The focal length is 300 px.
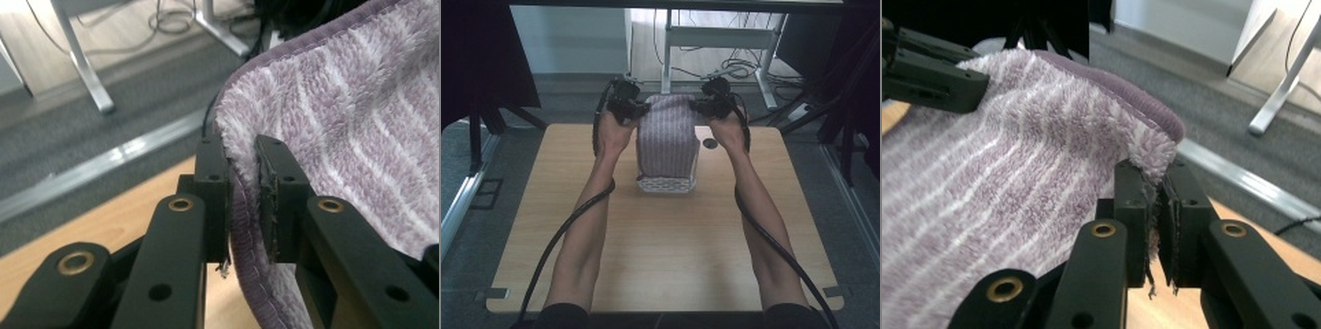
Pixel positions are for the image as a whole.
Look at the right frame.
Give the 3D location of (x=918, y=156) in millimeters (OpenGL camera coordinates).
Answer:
(-105, 4, -179)

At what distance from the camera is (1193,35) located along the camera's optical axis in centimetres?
150.0

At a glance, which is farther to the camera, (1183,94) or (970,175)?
(1183,94)

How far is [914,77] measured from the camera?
0.12 m

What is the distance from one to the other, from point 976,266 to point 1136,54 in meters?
1.70

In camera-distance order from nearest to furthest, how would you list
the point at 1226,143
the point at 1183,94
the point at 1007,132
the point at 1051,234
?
the point at 1051,234
the point at 1007,132
the point at 1226,143
the point at 1183,94

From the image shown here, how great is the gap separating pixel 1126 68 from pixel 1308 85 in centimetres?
97.2

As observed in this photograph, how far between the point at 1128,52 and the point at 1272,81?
2.624 feet

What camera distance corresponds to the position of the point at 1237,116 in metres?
1.37

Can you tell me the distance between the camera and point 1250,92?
1.47m

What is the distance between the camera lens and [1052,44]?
4.585ft

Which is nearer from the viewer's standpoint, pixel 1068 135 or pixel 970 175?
pixel 1068 135

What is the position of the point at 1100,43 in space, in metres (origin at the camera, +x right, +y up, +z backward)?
(-0.001, 0.719, -1.767)

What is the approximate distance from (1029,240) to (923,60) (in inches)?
3.50

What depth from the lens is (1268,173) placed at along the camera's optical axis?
3.846ft

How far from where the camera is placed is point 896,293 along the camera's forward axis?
0.14 m

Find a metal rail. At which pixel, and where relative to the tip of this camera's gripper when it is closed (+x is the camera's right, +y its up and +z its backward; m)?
(1272,199), offset (0.642, -0.129, -0.989)

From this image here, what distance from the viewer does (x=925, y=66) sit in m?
0.12
